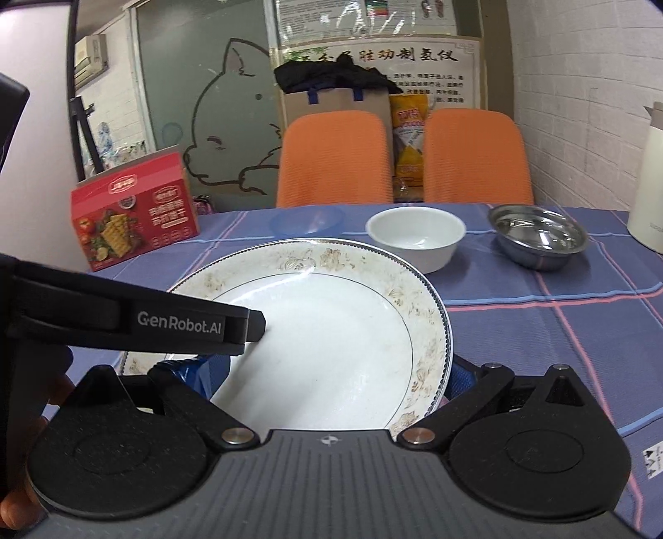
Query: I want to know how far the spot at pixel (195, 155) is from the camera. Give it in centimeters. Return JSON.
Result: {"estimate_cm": 153.4}
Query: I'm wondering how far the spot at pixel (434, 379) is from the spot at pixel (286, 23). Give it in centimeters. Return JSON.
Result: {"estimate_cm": 153.1}
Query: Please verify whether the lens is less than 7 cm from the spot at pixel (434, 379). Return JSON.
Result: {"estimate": false}
